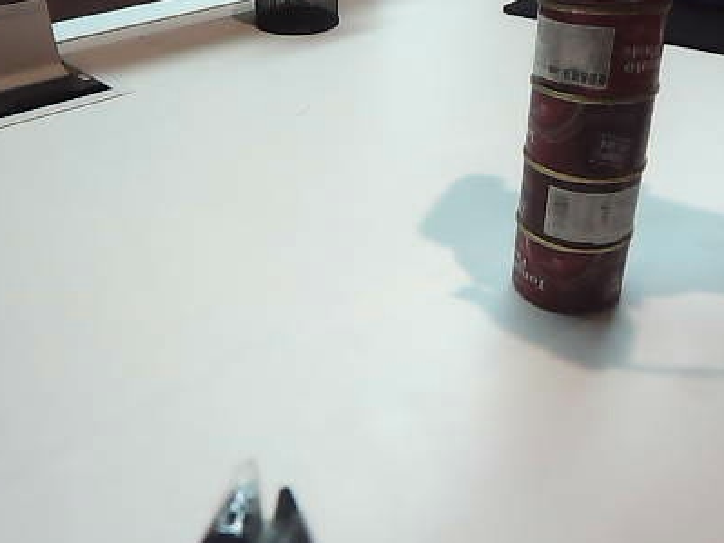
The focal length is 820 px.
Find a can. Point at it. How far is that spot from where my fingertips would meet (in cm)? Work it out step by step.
Where the fingertips would meet: at (259, 521), depth ~ 9.5 cm
Can: at (592, 48), depth ~ 32.7 cm
Ahead = object depth - fingertip depth = 32.7 - 9.5 = 23.2 cm
Right of the fingertips ~ 10.9 cm
Down from the fingertips ~ -9.4 cm
Total distance = sqrt(ahead**2 + right**2 + down**2) = sqrt(23.2**2 + 10.9**2 + (-9.4)**2) = 27.3 cm
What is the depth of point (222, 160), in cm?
53.8
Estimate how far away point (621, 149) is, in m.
0.346
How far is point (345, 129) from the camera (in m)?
0.577
